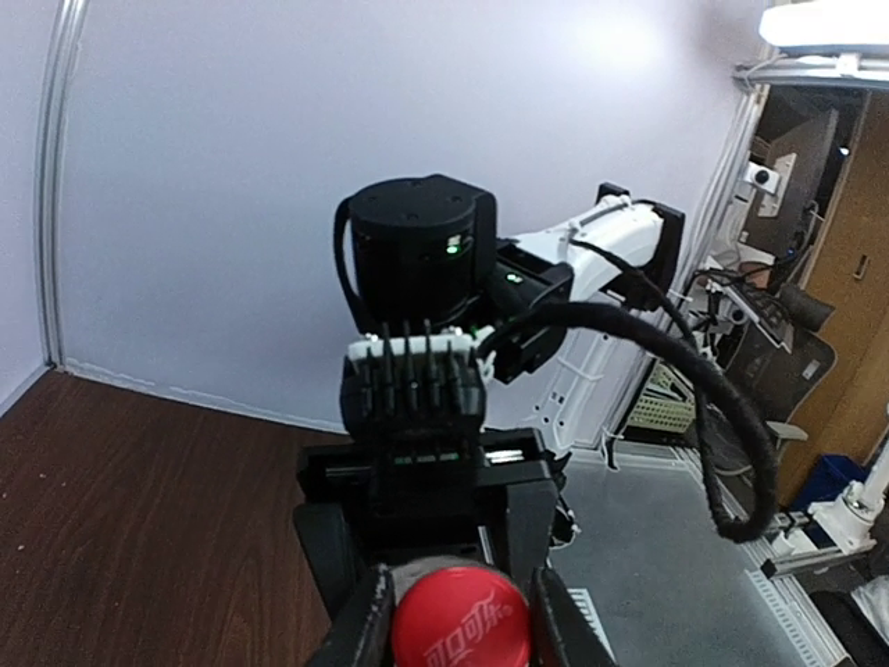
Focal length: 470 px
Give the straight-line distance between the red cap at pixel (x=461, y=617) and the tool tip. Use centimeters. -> 1.3 centimeters in a straight line.
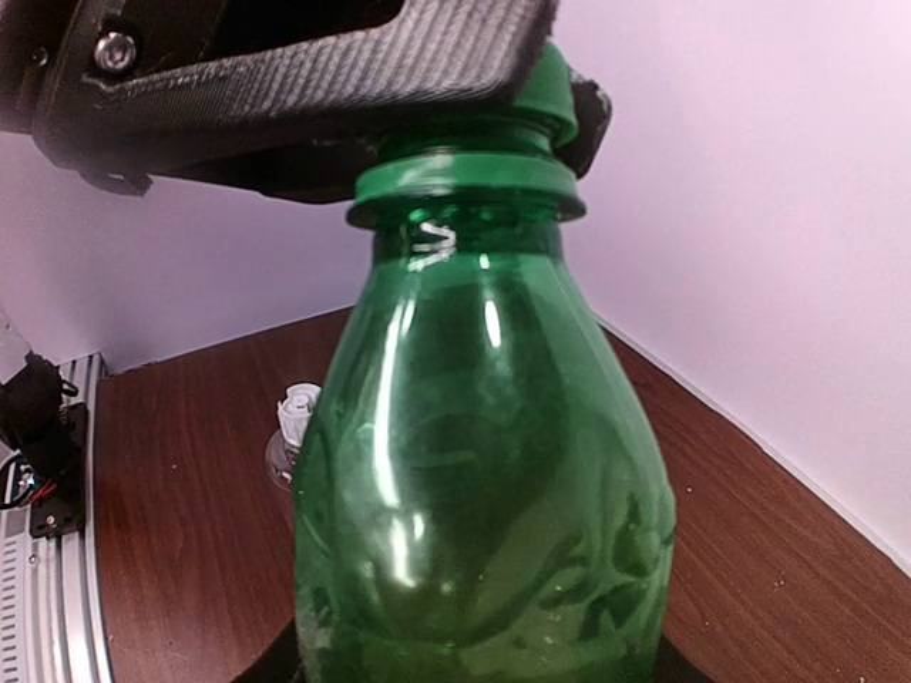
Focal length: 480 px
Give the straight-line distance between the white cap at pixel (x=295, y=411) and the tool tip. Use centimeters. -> 20.8 centimeters in a straight line.
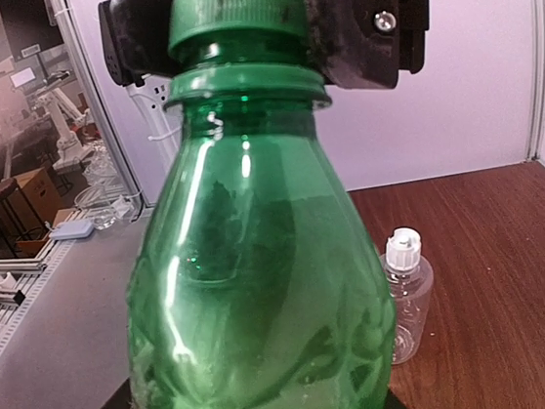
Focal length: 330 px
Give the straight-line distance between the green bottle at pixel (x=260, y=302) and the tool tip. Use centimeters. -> 5.4 centimeters in a straight line.
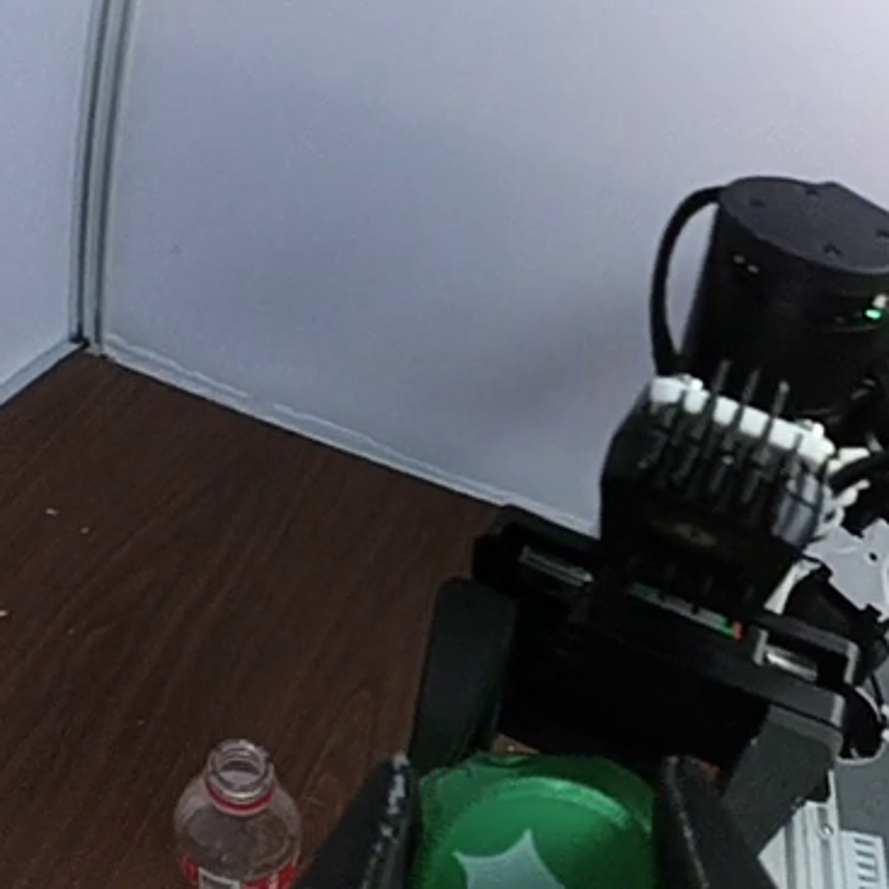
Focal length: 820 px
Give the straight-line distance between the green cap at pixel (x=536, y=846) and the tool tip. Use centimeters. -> 1.6 centimeters in a straight line.
